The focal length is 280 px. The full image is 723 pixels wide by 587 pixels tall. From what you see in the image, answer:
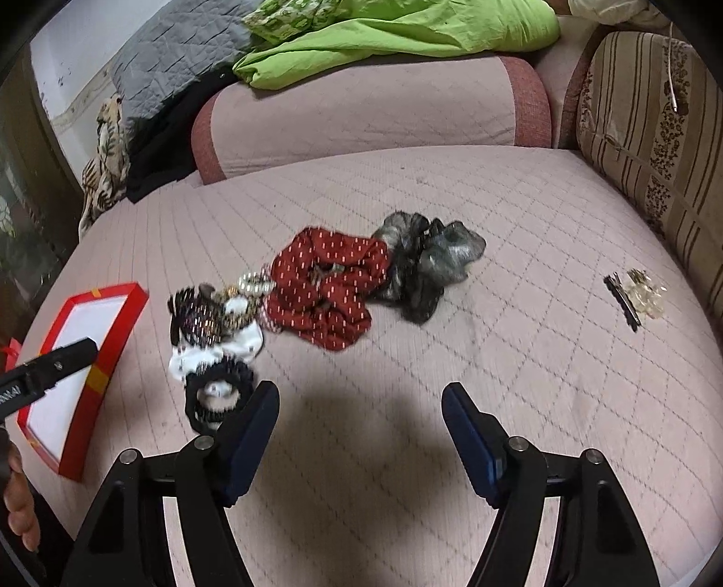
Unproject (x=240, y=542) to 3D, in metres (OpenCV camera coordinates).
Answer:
(-0.079, 0.159, 0.118)

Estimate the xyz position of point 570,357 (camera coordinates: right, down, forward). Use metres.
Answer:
(0.158, 0.045, 0.167)

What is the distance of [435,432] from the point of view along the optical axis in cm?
15.8

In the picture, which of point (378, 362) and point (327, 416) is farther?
point (378, 362)

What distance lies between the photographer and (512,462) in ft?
0.218

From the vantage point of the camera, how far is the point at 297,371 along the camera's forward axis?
206 millimetres

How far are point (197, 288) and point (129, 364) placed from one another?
0.123m

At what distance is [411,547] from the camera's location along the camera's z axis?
0.111 metres

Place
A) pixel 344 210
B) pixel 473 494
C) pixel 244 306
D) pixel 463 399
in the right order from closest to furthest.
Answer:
pixel 463 399 → pixel 473 494 → pixel 244 306 → pixel 344 210

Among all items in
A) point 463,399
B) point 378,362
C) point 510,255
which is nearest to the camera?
point 463,399

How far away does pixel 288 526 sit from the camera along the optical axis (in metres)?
0.127

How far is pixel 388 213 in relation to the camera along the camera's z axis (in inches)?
12.62

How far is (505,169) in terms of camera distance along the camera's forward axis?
36.4cm

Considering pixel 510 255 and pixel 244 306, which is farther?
pixel 510 255

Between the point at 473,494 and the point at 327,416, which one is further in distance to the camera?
the point at 327,416

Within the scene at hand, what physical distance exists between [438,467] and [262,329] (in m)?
0.180

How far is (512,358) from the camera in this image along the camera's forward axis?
0.180 meters

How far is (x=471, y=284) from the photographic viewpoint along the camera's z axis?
0.757 feet

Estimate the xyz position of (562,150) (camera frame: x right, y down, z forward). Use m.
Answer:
(0.411, -0.303, 0.420)

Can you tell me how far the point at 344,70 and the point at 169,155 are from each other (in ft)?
1.625

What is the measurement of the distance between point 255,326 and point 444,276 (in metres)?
0.151

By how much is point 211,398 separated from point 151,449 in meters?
0.080

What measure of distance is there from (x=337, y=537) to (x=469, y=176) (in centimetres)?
42.0
